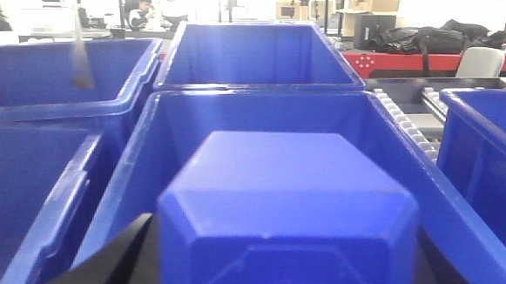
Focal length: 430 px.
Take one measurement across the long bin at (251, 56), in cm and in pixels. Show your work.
Actual span: about 34.5 cm
Edge pixels: (166, 56), (341, 56)
Span in the image = 341 - 166 = 175 px
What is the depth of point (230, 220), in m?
0.07
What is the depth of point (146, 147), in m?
0.54
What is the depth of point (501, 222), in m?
0.57
